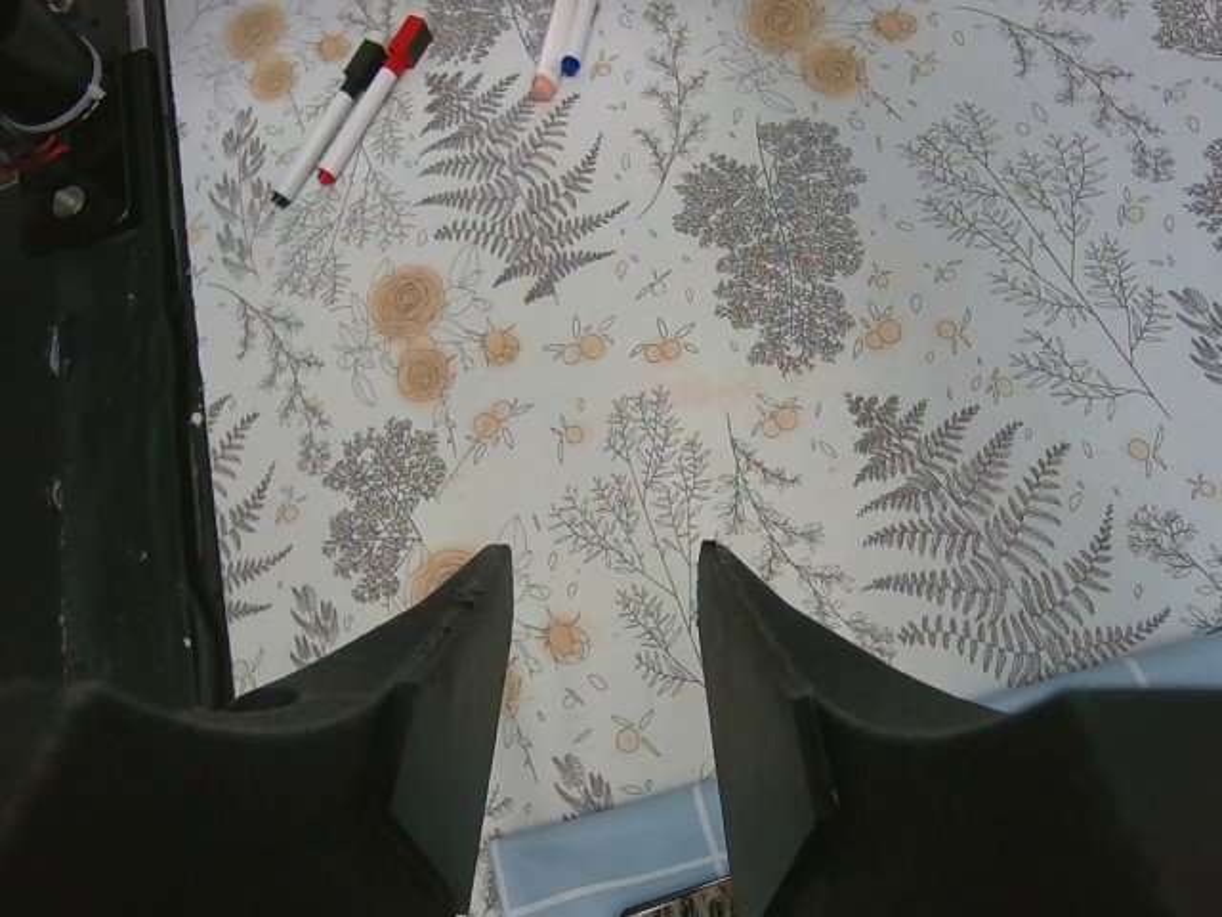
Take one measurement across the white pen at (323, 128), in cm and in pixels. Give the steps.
Real span ~ 10.9 cm
Endpoints: (275, 203), (383, 36)
Span in pixels = sqrt((383 - 275)**2 + (203 - 36)**2) = 199 px
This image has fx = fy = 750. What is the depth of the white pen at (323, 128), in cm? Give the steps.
Depth = focal length * real span / span in pixels = 750 * 10.9 / 199 = 41.1 cm
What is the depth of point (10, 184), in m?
0.432
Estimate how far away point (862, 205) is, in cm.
34.5
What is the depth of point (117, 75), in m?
0.440
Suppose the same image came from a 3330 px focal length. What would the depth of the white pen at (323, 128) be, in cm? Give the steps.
Depth = focal length * real span / span in pixels = 3330 * 10.9 / 199 = 182.4 cm
